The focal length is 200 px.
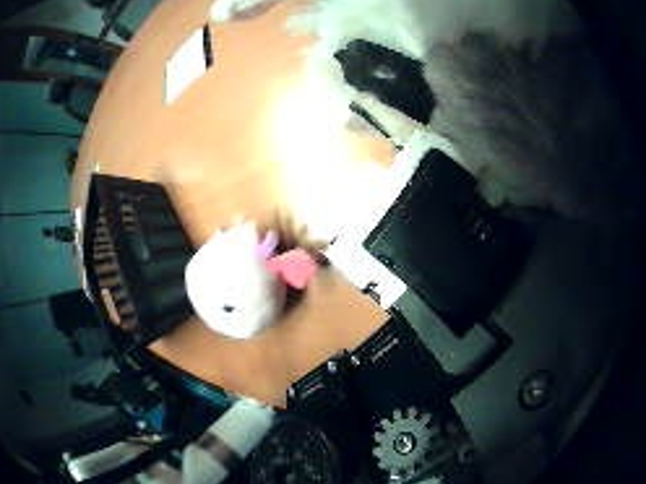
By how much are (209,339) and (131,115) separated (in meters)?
0.63

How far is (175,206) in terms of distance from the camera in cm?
28.3

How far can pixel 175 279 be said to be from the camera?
0.721 ft

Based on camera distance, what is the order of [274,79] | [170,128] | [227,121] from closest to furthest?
[274,79]
[227,121]
[170,128]

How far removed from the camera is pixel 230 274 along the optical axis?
160 mm

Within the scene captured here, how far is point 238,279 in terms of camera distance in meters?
0.16

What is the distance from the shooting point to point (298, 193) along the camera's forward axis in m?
0.21

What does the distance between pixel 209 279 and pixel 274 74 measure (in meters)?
0.26

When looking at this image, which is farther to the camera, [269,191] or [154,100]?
[154,100]

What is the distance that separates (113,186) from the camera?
17.8 centimetres

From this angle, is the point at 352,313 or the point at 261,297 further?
the point at 352,313

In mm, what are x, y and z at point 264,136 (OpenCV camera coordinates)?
(-69, -131, 213)

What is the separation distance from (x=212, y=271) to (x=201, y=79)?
0.33 m

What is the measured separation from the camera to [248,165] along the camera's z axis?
0.23 metres

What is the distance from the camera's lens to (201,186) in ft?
0.84

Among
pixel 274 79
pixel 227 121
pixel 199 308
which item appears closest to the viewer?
pixel 199 308

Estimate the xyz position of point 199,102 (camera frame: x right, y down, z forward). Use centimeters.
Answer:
(-20.0, -23.3, 23.4)

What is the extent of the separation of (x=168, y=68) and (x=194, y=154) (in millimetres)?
283

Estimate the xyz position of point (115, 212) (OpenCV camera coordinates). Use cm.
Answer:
(-27.8, -3.3, 17.1)

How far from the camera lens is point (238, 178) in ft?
0.77

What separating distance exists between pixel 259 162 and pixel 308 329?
22.1 cm

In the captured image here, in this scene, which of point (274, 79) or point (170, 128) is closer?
point (274, 79)

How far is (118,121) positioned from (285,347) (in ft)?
2.69
